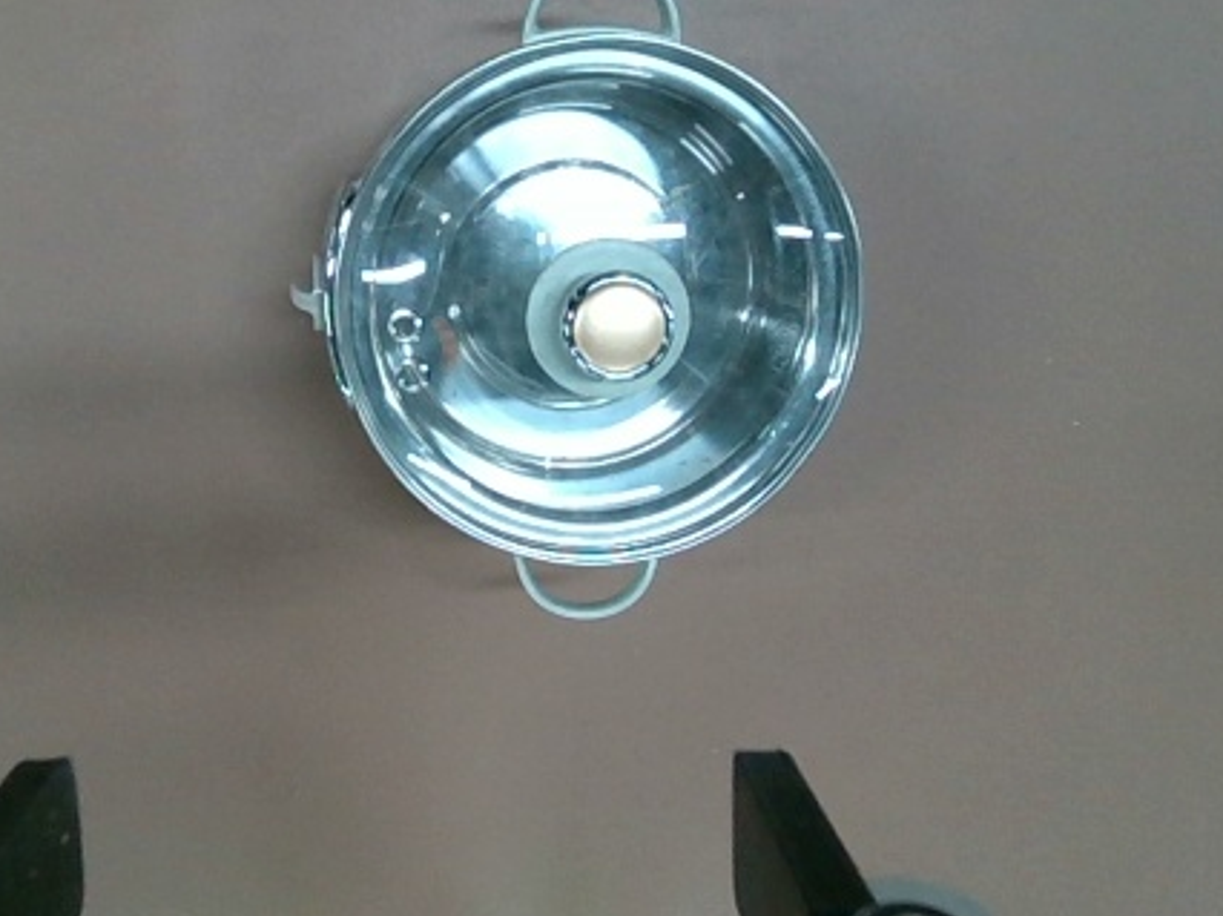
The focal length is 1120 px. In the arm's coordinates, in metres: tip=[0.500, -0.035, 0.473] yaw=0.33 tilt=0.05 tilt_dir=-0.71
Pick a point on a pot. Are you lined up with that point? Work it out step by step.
Pot: pixel (584, 300)
Spot straight below the gripper: (430, 361)
Offset right in the image ~ 0.065 m
Offset up in the image ~ 0.039 m
Image right, in the arm's axes = (cos(yaw), sin(yaw)) = (cos(0.33), sin(0.33)) = (0.946, 0.324)
Image up, in the arm's axes = (-sin(yaw), cos(yaw)) = (-0.324, 0.946)
Move = offset right * image right + offset up * image up = 0.065 * (0.946, 0.324) + 0.039 * (-0.324, 0.946) = (0.049, 0.058) m
Goal = tip + move = (0.500, -0.035) + (0.049, 0.058) = (0.549, 0.023) m
Length of the move = sqrt(0.049**2 + 0.058**2) = 0.076 m
Lined up (within 0.02 m)? 0.076 >= 0.02, so no
